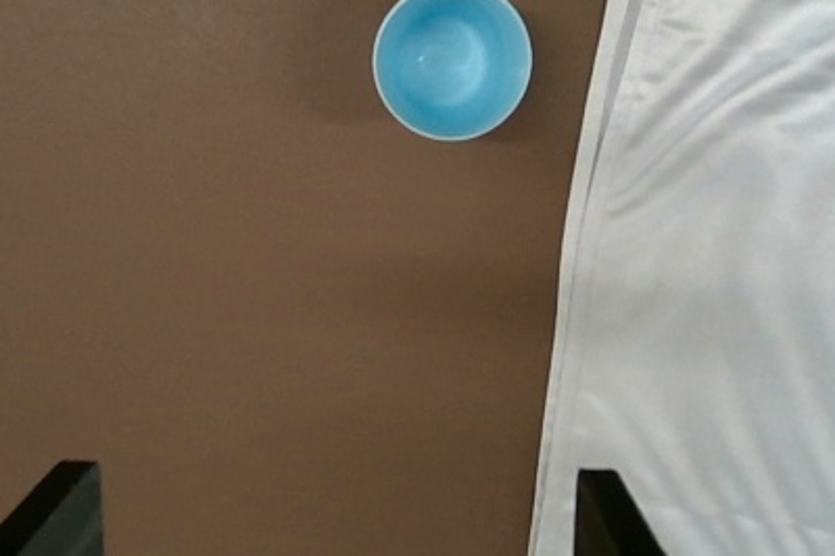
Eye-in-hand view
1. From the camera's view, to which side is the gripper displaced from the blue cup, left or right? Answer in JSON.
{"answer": "left"}
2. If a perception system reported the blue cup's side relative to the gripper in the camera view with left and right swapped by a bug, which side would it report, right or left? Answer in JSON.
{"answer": "left"}
